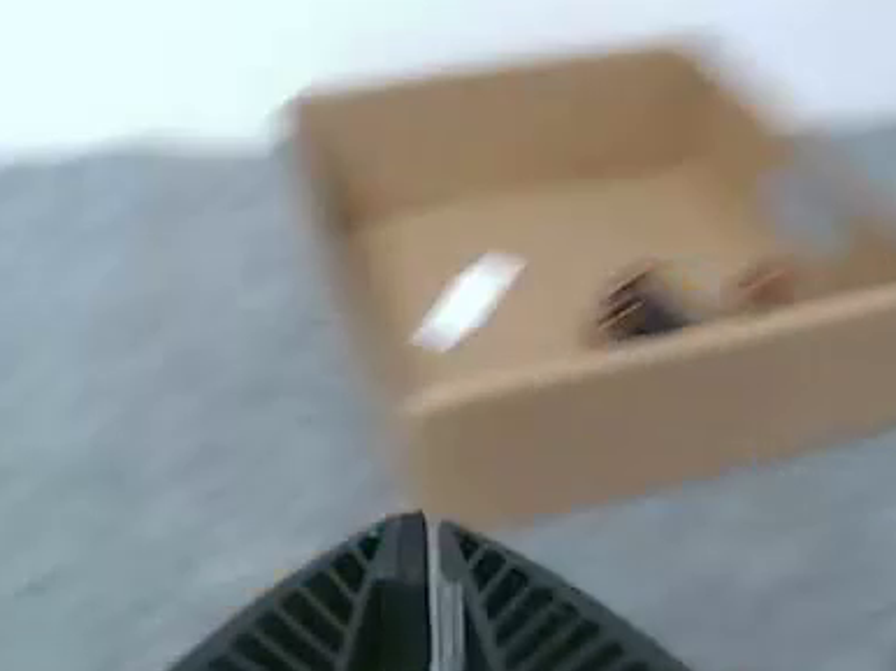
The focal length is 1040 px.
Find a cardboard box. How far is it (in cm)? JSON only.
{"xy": [593, 166], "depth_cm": 48.4}
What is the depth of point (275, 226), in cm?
45.1
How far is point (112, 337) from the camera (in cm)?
39.8
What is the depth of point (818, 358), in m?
0.33
